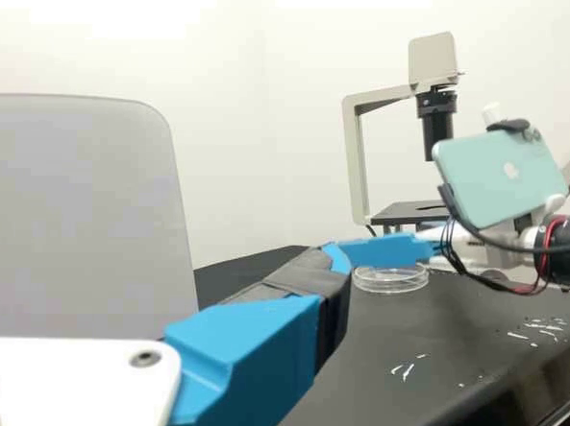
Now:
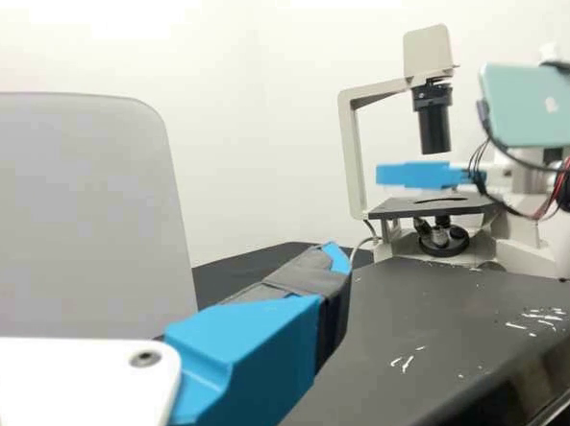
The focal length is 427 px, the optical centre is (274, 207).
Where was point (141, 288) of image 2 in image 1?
[143, 289]
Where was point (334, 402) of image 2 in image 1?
[334, 408]
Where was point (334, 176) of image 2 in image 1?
[337, 180]
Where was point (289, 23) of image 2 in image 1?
[295, 27]
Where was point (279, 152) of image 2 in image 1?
[282, 155]
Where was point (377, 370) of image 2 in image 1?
[377, 377]
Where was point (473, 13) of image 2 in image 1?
[479, 21]
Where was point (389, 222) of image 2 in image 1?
[392, 228]
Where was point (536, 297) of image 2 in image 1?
[538, 307]
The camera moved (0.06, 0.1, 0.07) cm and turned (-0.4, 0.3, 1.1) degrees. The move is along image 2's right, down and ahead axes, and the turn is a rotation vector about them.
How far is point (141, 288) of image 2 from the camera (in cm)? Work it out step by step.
Match in image 1: (143, 289)
Lens distortion: small
Corrected for the turn = (143, 289) rotated by (0.4, -0.3, -1.1) degrees = (142, 289)
Disparity in x = 142 − 141 = 1 px, too small to triangulate
Depth by eye ≈ 42.3 cm
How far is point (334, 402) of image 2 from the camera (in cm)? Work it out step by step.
Match in image 1: (334, 408)
Lens distortion: small
Corrected for the turn = (334, 408) rotated by (0.4, -0.3, -1.1) degrees = (335, 403)
Disparity in x = 335 − 334 = 1 px, too small to triangulate
Depth by eye ≈ 27.7 cm
